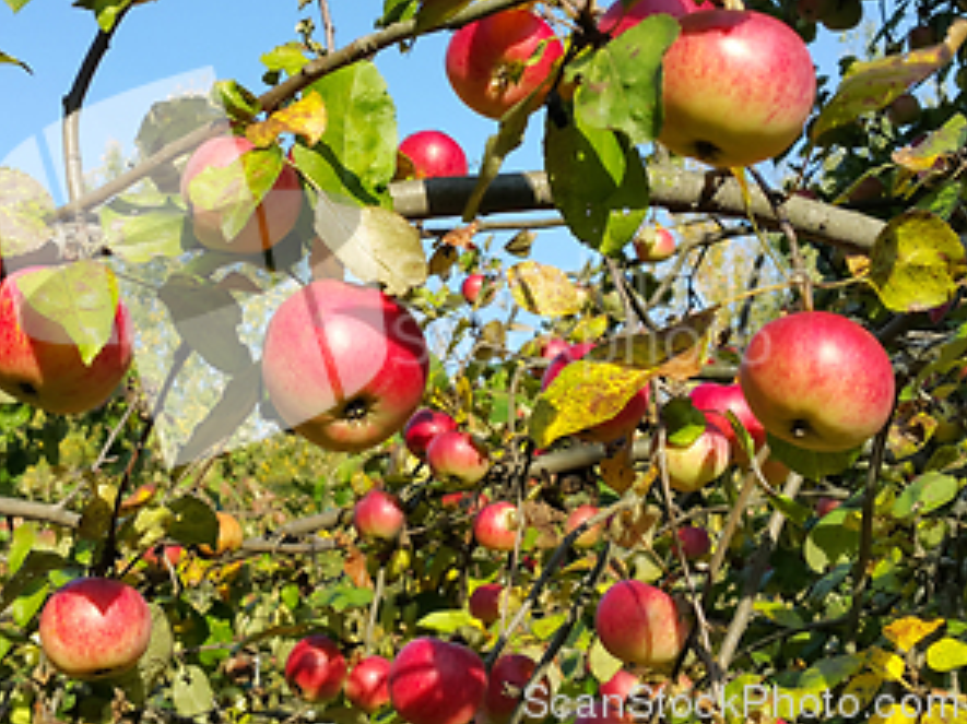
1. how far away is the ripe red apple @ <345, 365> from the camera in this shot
49.9 centimeters.
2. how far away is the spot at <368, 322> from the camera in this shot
50.5 centimeters.
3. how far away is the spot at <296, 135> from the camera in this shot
46.0 centimeters.
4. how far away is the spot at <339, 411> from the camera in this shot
51.9 centimeters.
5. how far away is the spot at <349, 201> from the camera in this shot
46.2 centimeters.
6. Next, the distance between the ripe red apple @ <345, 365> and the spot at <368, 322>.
2.1 centimeters.
